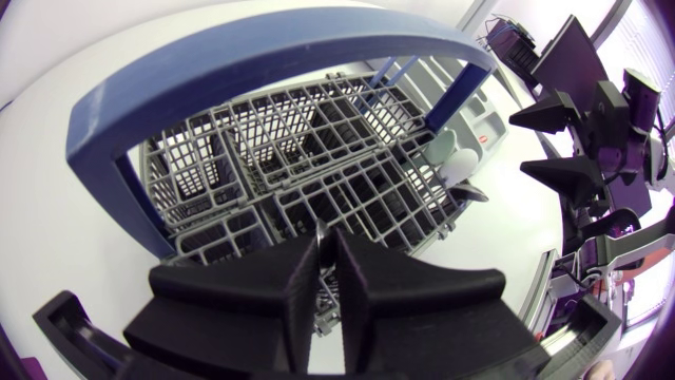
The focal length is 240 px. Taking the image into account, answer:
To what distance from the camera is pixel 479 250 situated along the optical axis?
30.0 centimetres

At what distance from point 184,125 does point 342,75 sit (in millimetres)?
129

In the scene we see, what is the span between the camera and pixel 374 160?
0.522ft

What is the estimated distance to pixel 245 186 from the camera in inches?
5.02

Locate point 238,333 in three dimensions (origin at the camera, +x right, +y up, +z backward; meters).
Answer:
(-0.015, -0.027, -0.031)

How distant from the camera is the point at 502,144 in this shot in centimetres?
47.6

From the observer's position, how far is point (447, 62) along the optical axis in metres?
0.516

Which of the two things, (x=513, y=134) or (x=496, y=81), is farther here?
(x=496, y=81)

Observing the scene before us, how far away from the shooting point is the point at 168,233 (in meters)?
0.094

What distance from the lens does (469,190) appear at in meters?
0.153

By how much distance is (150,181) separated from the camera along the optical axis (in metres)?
0.109

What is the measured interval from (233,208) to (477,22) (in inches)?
40.18

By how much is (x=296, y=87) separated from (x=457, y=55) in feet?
0.384

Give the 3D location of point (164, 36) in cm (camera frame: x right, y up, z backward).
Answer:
(-31.5, 26.2, -32.5)

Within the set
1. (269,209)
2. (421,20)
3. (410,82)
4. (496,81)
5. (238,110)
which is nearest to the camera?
(421,20)

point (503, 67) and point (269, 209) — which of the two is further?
point (503, 67)

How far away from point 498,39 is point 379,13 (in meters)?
1.458
